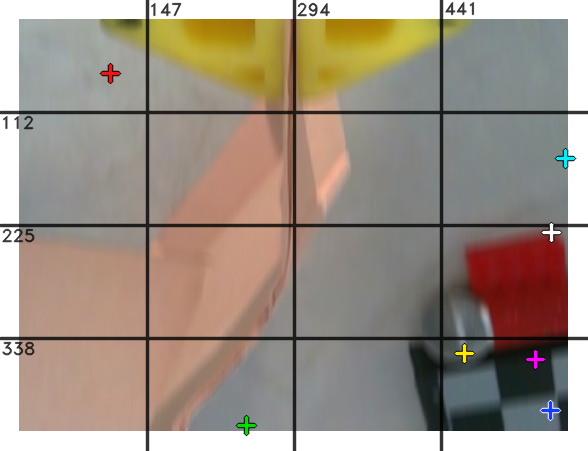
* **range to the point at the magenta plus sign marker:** 0.330 m.
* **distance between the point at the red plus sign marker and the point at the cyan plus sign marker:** 0.311 m.
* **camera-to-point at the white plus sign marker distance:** 0.332 m.
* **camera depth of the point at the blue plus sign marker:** 0.346 m.
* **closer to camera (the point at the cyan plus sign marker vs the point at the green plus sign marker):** The point at the cyan plus sign marker.
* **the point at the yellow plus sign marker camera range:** 0.322 m.
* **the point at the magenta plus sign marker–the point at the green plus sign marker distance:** 0.264 m.
